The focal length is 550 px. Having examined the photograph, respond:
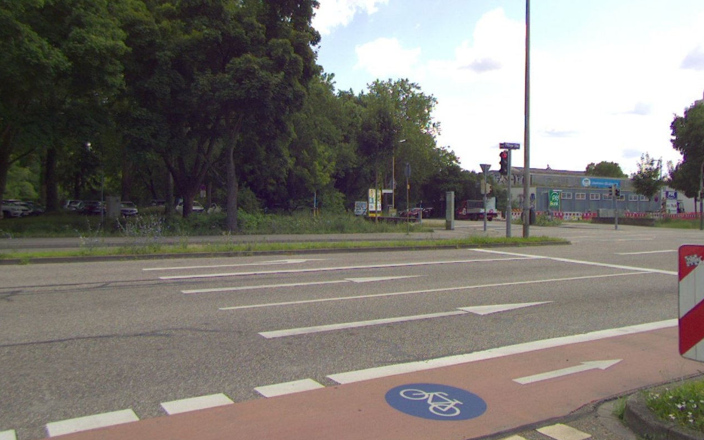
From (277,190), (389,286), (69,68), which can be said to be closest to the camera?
(389,286)

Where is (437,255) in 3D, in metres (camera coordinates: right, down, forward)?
(2.16, 0.85, 14.00)

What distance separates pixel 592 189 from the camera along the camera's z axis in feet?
256

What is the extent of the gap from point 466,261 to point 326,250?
3705mm

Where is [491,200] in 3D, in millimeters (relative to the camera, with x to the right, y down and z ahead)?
(17604, -2380, 70133)

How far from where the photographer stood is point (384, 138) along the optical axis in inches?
1180

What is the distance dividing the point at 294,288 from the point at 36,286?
3857mm

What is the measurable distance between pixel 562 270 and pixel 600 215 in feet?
139

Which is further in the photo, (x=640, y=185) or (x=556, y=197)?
(x=556, y=197)

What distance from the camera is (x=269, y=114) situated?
24.6 m

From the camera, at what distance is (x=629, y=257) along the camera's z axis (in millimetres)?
14478

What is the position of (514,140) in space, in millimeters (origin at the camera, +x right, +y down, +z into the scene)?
(5749, -2709, 19655)

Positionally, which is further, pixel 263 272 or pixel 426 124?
pixel 426 124

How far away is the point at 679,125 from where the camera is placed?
164 ft

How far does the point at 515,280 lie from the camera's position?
989 centimetres

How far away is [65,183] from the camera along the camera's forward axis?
2759 inches

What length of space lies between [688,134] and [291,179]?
115 feet

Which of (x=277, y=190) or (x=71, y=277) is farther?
(x=277, y=190)

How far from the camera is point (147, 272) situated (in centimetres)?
985

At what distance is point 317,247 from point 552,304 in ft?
26.2

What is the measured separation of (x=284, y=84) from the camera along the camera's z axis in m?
22.8

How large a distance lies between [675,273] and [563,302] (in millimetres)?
4299

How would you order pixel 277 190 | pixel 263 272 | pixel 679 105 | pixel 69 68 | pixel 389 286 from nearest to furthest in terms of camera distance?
pixel 389 286 < pixel 263 272 < pixel 69 68 < pixel 277 190 < pixel 679 105
